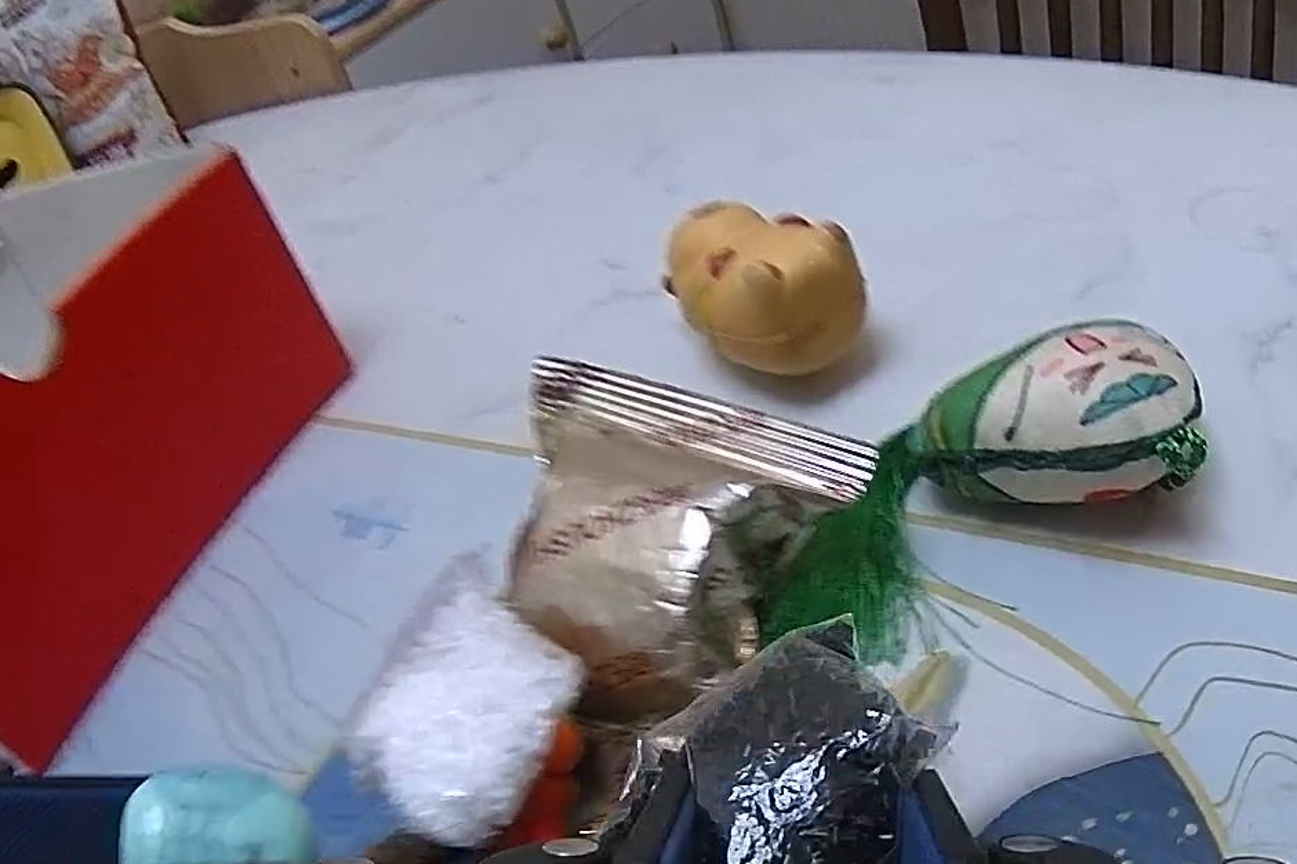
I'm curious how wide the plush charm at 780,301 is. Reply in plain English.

The real-world width of the plush charm at 780,301 is close to 4.7 centimetres.

